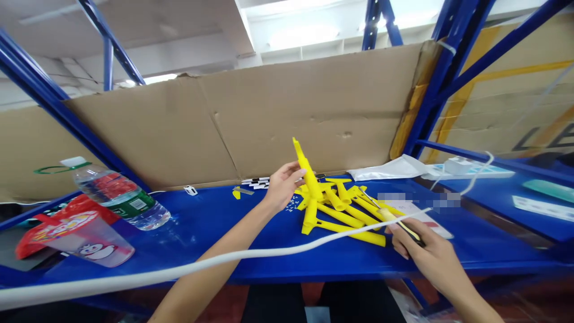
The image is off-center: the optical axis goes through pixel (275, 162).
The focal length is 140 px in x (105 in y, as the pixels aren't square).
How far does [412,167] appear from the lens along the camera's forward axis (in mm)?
525

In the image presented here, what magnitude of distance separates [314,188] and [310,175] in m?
0.04

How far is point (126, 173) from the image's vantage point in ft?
1.89

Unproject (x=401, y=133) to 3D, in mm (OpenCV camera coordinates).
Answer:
(452, -136, 508)

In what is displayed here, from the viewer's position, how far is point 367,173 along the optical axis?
567 mm

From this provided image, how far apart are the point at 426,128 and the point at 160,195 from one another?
45.95 inches

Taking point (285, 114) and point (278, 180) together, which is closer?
point (278, 180)

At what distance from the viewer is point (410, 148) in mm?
522

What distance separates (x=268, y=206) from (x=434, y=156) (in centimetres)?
73.0

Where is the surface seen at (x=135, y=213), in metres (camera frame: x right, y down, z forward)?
(-0.420, 0.203, 0.425)

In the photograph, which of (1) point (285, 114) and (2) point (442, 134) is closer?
(1) point (285, 114)

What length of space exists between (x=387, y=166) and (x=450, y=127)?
253 millimetres

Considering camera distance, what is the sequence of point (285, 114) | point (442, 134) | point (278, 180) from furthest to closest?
point (442, 134) > point (285, 114) > point (278, 180)

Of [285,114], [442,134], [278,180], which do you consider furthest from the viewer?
[442,134]

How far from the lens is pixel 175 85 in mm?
412

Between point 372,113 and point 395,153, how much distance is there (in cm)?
25.6

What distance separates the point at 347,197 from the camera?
1.424 feet

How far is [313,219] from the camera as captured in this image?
38.5 centimetres

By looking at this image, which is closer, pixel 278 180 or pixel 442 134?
pixel 278 180

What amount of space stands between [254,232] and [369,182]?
0.49 meters

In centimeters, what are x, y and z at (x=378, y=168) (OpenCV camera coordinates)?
(42.3, 3.4, 58.4)

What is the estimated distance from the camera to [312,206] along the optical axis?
41.4cm

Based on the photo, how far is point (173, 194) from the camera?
69.7 centimetres
